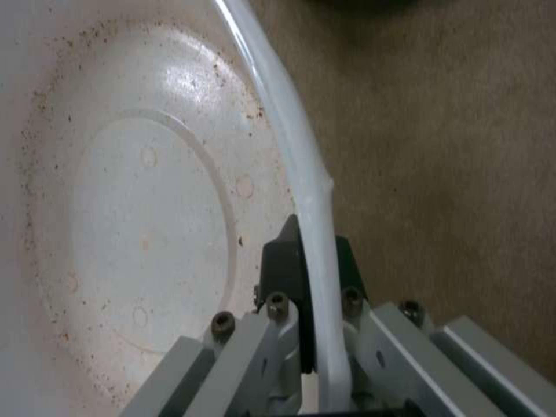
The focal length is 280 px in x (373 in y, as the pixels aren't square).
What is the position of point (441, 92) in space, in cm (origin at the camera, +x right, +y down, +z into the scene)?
(34.9, -18.4, 59.7)

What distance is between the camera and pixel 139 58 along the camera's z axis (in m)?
0.165

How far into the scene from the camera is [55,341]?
0.183 meters

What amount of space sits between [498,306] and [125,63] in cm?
74.5

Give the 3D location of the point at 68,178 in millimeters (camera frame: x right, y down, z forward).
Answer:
(-136, -14, 182)

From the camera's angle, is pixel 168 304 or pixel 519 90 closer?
pixel 168 304

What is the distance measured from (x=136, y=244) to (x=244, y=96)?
96 mm

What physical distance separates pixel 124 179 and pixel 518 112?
69.8 cm

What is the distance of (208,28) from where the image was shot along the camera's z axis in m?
0.151

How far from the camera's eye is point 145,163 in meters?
0.171

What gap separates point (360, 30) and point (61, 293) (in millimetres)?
656

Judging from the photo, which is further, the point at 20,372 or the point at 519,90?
the point at 519,90

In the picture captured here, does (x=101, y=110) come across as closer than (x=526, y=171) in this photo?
Yes

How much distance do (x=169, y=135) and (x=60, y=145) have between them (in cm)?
7.6

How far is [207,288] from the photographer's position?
16.8 cm

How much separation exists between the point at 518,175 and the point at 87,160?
28.25 inches

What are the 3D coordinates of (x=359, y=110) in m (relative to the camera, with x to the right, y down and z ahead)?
(0.192, -0.170, 0.661)

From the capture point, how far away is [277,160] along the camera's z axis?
0.507 feet

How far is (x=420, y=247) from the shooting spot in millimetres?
640

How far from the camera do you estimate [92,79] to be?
0.171 meters

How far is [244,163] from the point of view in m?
0.160
